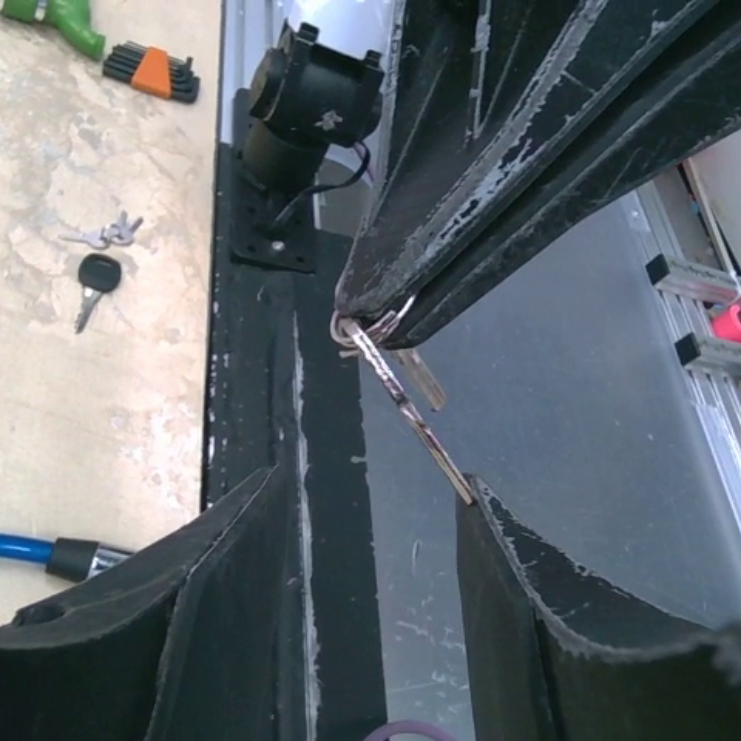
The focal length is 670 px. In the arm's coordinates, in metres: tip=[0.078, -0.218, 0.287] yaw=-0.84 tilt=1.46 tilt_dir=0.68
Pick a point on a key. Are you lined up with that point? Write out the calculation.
Key: pixel (98, 270)
Going straight down, the gripper lands at: (166, 685)
Offset right in the image ≈ -0.097 m
Offset up in the image ≈ 0.254 m
Image right, in the arm's axes = (cos(yaw), sin(yaw)) = (cos(-0.84), sin(-0.84)) = (0.667, -0.745)
Image up, in the arm's axes = (-sin(yaw), cos(yaw)) = (0.745, 0.667)
Move = offset right · image right + offset up · image up = -0.097 · (0.667, -0.745) + 0.254 · (0.745, 0.667) = (0.125, 0.242) m
New position = tip + move = (0.078, -0.218) + (0.125, 0.242) = (0.203, 0.024) m
Distance to move = √(0.125² + 0.242²) = 0.272 m
Lined up (within 0.02 m)? 0.272 ≥ 0.02, so no
